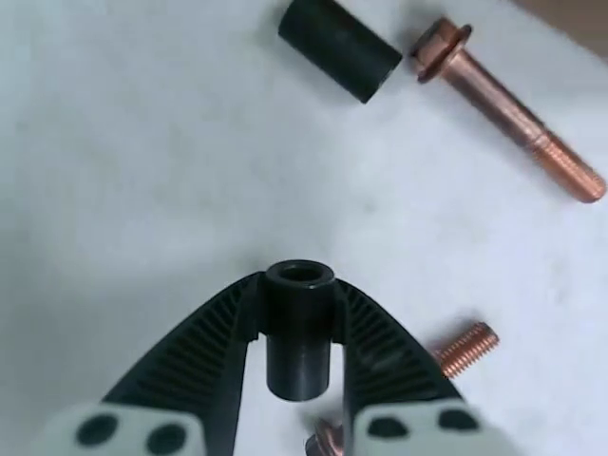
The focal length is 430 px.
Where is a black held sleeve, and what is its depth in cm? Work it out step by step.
Position in the image: (299, 332)
Edge pixels: (292, 400), (302, 260)
Span in pixels = √((302 − 292)² + (400 − 260)²) = 140 px
True span ≈ 4.2 cm
Depth = focal length × true span / span in pixels = 430 × 4.2 / 140 = 12.9 cm
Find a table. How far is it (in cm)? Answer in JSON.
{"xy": [143, 142], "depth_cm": 14.2}
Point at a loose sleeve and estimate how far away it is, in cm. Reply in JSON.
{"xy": [339, 48], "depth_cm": 12.3}
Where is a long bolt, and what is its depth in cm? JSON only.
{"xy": [513, 114], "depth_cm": 12.8}
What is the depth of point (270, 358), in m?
0.130
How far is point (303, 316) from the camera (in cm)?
12.1
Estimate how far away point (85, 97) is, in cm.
14.1
